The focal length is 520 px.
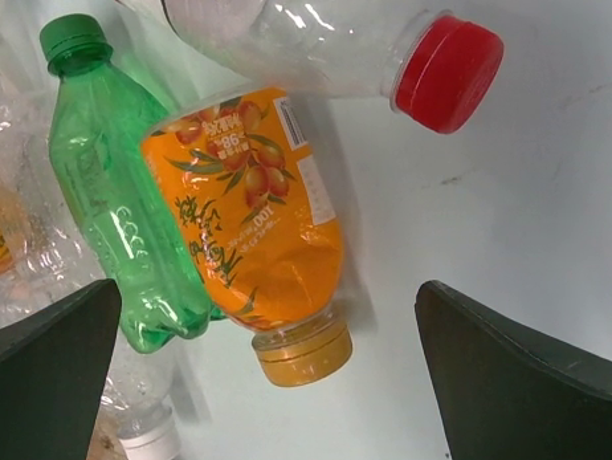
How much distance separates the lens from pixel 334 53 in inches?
6.16

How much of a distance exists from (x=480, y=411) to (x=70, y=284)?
0.216 metres

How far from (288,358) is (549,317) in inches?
3.77

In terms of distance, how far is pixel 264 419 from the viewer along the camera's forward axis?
278 millimetres

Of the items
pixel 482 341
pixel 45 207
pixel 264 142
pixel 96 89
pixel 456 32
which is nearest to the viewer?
pixel 482 341

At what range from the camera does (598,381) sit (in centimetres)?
7.7

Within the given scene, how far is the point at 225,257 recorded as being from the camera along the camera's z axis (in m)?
0.181

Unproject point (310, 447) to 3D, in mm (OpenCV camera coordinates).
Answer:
(2, 111, 265)

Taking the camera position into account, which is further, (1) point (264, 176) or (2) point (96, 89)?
(2) point (96, 89)

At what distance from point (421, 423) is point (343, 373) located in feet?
0.130

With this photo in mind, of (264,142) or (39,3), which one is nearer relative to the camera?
(264,142)

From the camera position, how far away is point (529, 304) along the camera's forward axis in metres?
0.190

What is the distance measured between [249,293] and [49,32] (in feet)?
0.501

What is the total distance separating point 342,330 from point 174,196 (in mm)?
84

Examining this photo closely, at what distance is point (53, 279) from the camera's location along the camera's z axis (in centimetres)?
25.7

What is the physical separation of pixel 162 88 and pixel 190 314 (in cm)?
11.4

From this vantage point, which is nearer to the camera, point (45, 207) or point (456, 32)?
point (456, 32)

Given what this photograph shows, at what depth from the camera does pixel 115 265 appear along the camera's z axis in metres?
0.224

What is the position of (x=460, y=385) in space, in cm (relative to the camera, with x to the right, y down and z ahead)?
(3.4, 3.4, 11.6)

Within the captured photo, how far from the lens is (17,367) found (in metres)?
0.088

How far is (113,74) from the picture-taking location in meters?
0.229

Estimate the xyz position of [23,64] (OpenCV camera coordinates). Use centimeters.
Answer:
(-16.5, -9.7, 28.9)

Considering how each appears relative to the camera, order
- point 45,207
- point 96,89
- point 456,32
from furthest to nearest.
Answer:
1. point 45,207
2. point 96,89
3. point 456,32
